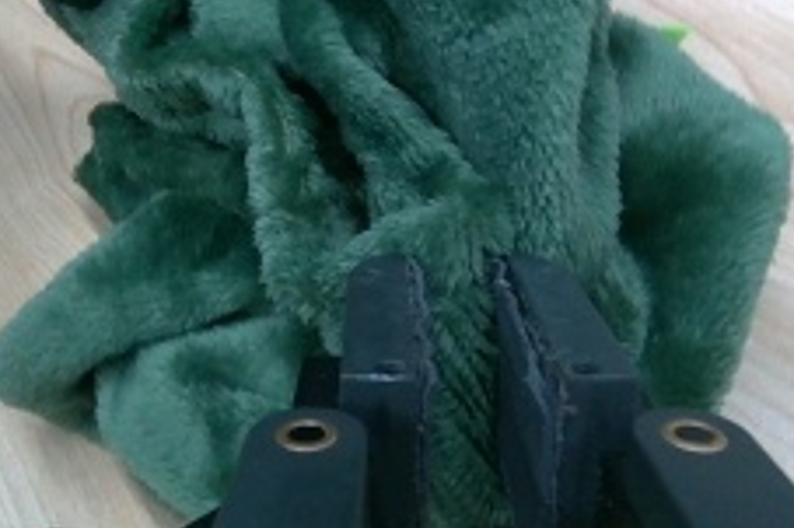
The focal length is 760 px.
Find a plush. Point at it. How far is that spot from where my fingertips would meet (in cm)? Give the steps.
Where the fingertips would meet: at (447, 309), depth: about 11.2 cm
Plush: at (431, 92), depth: about 11.6 cm
Ahead = object depth - fingertip depth = 11.6 - 11.2 = 0.4 cm
Right of the fingertips: about -0.2 cm
Down from the fingertips: about -3.3 cm
Distance = sqrt(ahead^2 + right^2 + down^2) = sqrt(0.4^2 + (-0.2)^2 + (-3.3)^2) = 3.3 cm
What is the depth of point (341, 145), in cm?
12.4
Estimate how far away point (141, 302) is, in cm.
13.7
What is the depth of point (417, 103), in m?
0.118
